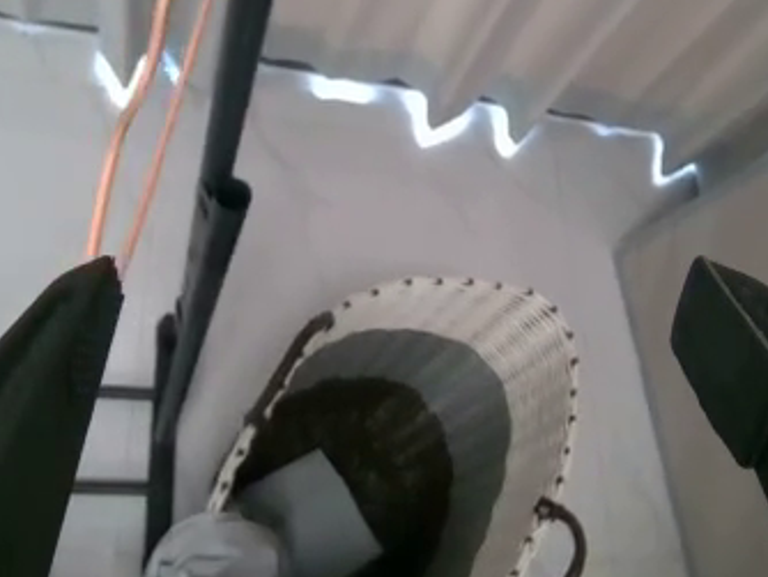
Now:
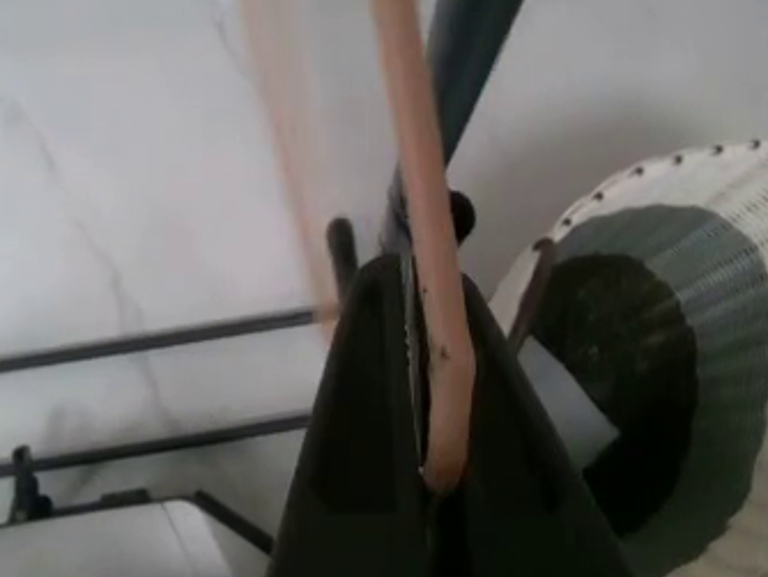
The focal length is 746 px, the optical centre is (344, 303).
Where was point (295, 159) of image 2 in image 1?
[145, 259]
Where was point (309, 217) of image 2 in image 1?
[147, 311]
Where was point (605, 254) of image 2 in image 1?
[389, 379]
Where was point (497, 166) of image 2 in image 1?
[318, 304]
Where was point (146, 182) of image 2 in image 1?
[2, 246]
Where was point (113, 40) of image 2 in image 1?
[9, 123]
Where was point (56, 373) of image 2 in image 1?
out of view
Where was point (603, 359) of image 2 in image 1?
[378, 482]
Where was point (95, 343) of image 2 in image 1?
out of view
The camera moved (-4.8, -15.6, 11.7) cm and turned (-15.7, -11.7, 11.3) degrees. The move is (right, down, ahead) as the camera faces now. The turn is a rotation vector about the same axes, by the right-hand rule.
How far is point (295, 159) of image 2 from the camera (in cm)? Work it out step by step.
In image 1: (145, 259)
Lens distortion: small
Without the rotation = (145, 259) rotated by (15.7, 11.7, -11.3) degrees = (271, 78)
Shift in y = 78 - 159 = -81 px
Pixels from centre = 78 - 303 = -225 px
Depth = (focal length * move down - pixels from centre * move ahead) / shift = (746 * (-15.6) - (-225) * 11.7) / (-81) = (-11637.6 - (-2632.5)) / (-81) = -9005.1 / (-81) = 111.2 cm
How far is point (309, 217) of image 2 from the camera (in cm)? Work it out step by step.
In image 1: (147, 311)
Lens distortion: small
Without the rotation = (147, 311) rotated by (15.7, 11.7, -11.3) degrees = (285, 130)
Shift in y = 130 - 217 = -87 px
Pixels from centre = 130 - 303 = -173 px
Depth = (focal length * move down - pixels from centre * move ahead) / shift = (746 * (-15.6) - (-173) * 11.7) / (-87) = (-11637.6 - (-2024.1)) / (-87) = -9613.5 / (-87) = 110.5 cm
